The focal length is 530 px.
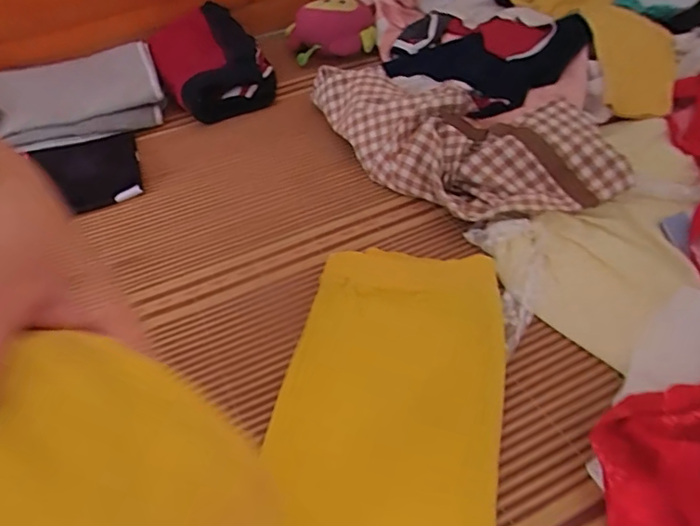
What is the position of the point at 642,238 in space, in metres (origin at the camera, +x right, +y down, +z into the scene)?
(0.298, -0.025, 0.539)

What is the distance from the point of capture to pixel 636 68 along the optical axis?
67.2 centimetres

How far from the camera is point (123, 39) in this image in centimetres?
97.0

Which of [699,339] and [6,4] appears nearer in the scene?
[699,339]

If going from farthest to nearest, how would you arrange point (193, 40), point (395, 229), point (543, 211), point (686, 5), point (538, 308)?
point (193, 40) → point (686, 5) → point (395, 229) → point (543, 211) → point (538, 308)

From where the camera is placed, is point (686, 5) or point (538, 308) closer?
point (538, 308)

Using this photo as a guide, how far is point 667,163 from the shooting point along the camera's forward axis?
61.1cm

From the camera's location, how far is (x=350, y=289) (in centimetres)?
53.9

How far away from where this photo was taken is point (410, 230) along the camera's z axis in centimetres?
60.9

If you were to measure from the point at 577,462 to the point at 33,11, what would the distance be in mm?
1097

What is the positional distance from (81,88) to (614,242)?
87.0 cm

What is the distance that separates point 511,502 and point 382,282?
0.749 feet

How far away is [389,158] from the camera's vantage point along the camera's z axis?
650 mm

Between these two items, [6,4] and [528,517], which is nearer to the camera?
[528,517]

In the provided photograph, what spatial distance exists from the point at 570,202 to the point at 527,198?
4.6cm

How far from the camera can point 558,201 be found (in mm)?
567

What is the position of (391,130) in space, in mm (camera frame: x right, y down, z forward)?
(51, -165, 660)

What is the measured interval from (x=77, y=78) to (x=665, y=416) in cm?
99.0

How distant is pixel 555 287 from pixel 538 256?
4.6 cm

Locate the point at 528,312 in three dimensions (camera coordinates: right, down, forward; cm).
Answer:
(16.4, 4.6, 48.8)

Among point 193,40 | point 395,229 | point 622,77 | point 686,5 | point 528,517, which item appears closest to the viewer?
point 528,517

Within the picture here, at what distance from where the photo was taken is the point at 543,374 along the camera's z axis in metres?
0.454

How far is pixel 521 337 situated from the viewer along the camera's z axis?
48.0cm
